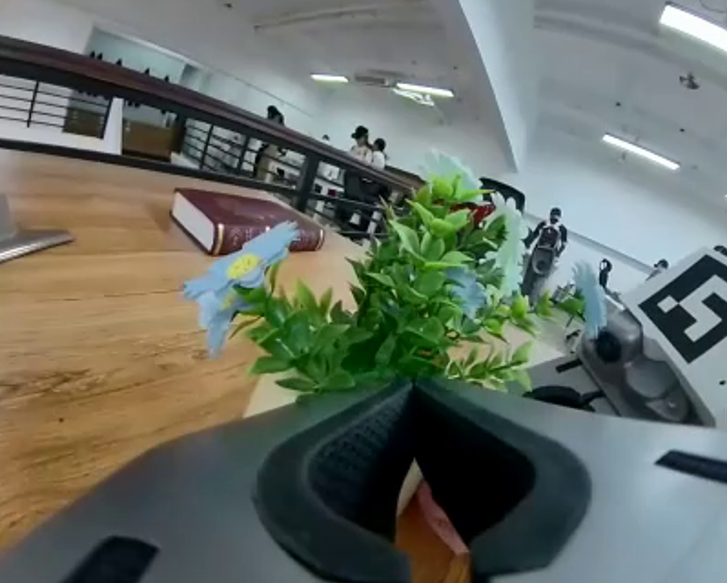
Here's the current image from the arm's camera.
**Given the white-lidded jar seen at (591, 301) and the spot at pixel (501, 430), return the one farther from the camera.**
not visible

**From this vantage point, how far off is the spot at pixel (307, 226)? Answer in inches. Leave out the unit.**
18.9

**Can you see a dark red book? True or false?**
true

